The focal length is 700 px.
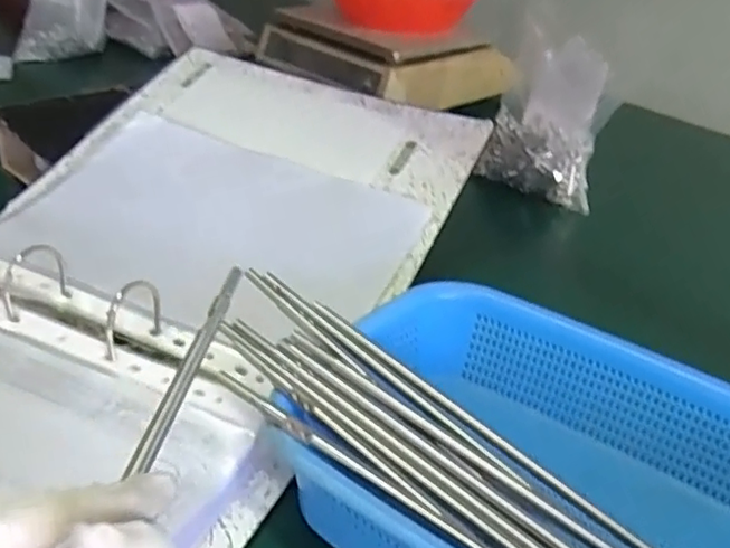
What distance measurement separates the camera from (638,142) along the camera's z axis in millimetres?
960

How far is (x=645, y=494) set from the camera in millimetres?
443

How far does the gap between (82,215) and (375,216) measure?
244 millimetres

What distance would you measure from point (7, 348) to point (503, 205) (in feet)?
1.836

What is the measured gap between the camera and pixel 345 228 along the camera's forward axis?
0.605 meters

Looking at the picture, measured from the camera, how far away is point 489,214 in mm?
858

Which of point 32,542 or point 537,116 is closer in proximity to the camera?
point 32,542

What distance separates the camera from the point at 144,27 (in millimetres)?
1100

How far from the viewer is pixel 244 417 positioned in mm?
417

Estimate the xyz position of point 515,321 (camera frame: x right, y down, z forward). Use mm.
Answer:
(102, 32, 471)

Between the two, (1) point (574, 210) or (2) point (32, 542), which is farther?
(1) point (574, 210)

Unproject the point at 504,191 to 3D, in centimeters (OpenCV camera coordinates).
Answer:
(16.4, -9.6, 82.1)

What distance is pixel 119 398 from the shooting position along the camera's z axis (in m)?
0.424

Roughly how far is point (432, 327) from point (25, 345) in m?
0.265

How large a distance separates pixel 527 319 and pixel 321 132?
34.9cm

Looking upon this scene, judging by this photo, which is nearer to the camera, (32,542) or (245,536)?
(32,542)

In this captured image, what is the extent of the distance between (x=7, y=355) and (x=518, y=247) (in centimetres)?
54.8

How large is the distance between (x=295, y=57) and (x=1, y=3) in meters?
0.562

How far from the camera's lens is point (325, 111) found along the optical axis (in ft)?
2.378

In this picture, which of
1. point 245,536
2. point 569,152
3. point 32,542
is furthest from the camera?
point 569,152

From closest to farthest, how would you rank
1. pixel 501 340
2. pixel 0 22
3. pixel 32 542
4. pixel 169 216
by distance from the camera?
pixel 32 542 → pixel 501 340 → pixel 169 216 → pixel 0 22

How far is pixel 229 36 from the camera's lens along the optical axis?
1.178 metres

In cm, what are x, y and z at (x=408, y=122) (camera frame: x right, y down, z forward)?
(4.3, -14.9, 69.0)
